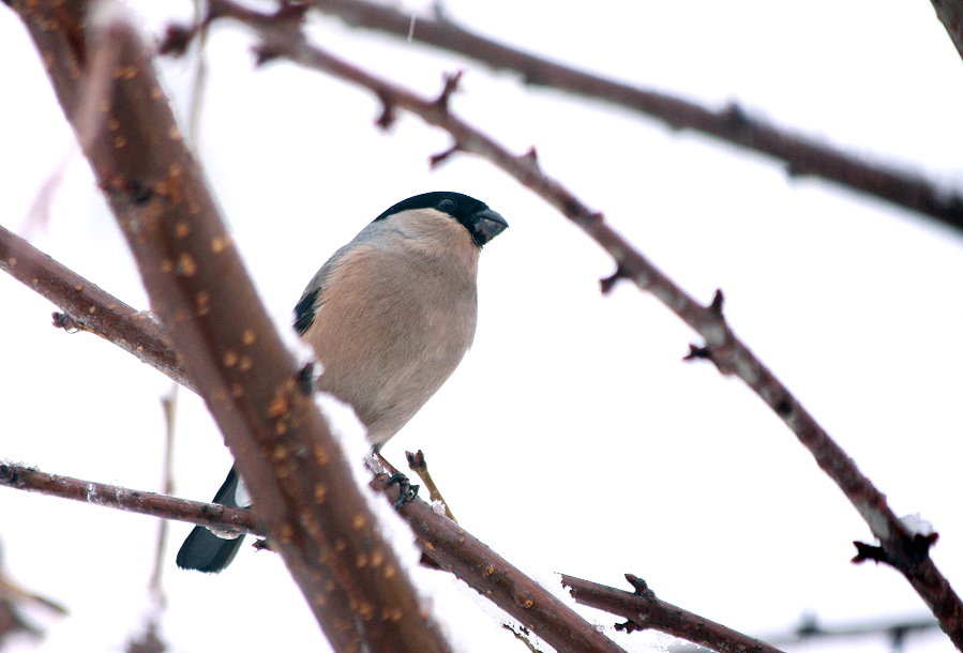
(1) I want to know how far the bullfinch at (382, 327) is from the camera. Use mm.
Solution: Estimated at 457 mm.
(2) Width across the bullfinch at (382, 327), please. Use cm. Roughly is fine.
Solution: 5 cm, roughly.
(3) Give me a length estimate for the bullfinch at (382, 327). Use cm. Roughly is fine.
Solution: My estimate is 15 cm.
